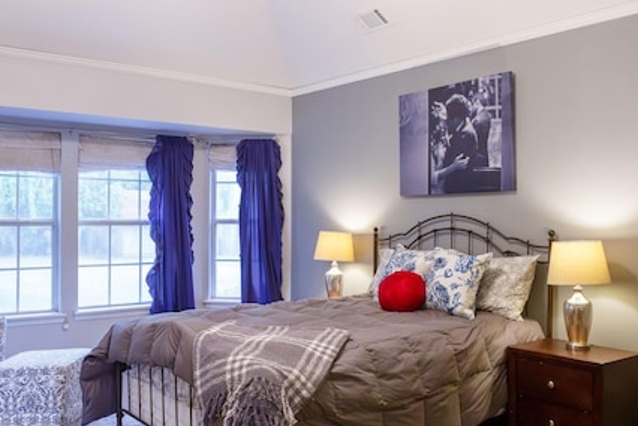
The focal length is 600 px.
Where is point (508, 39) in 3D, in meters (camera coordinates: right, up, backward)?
(1.26, 1.15, -3.97)

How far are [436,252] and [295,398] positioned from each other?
1918mm

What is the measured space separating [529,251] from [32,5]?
368cm

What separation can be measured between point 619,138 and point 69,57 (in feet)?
12.5

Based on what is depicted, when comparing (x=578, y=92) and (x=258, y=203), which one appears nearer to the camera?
(x=578, y=92)

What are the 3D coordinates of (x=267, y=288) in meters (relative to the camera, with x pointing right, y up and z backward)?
(-0.48, -0.70, -5.56)

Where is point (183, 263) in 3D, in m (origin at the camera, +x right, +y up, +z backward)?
(-1.25, -0.46, -5.50)

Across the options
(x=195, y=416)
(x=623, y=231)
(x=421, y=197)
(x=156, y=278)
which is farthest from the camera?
(x=156, y=278)

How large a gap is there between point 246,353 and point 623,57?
269 cm

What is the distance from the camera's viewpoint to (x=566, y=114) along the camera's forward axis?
12.1ft

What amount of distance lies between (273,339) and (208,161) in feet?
11.2

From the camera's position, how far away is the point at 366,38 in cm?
461

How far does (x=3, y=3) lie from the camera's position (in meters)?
3.96

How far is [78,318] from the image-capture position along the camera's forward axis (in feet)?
17.0

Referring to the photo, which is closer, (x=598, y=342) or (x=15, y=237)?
(x=598, y=342)

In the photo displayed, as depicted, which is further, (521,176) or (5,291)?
(5,291)

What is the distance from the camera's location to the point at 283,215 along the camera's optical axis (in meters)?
5.75

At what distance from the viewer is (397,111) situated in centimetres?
471

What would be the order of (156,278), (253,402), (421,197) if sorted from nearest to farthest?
(253,402) < (421,197) < (156,278)

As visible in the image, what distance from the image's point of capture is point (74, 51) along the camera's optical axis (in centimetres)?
446

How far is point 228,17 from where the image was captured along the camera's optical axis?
4701 mm

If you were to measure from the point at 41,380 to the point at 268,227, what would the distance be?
250 centimetres

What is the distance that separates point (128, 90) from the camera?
15.7ft
